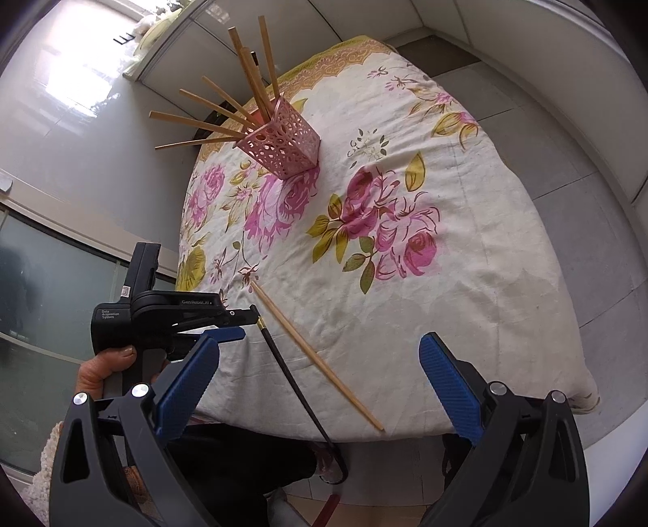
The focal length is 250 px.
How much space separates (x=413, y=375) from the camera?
180 mm

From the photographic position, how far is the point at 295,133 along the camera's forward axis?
0.978 ft

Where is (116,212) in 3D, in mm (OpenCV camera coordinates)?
(-624, -170, 565)

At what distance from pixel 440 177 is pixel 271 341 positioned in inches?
10.02

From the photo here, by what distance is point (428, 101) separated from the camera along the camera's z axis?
255mm

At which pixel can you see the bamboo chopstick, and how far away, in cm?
[316,357], 23.6 cm

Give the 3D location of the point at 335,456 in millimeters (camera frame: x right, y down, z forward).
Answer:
(37, 434, 455)

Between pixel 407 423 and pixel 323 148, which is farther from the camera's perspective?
pixel 323 148

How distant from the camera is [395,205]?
0.24m

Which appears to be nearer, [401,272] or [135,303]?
[135,303]

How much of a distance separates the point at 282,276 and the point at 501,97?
0.83 metres

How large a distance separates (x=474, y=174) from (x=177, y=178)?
0.98 m

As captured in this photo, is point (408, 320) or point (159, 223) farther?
point (159, 223)

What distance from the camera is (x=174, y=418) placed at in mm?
63

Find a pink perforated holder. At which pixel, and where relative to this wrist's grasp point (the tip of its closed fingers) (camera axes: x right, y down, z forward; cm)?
[280, 142], offset (-5.2, -19.8, 16.2)

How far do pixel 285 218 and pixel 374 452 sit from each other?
512 millimetres

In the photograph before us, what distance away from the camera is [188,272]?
0.44 metres

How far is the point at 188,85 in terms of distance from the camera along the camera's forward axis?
0.81m

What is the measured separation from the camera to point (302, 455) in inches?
16.44
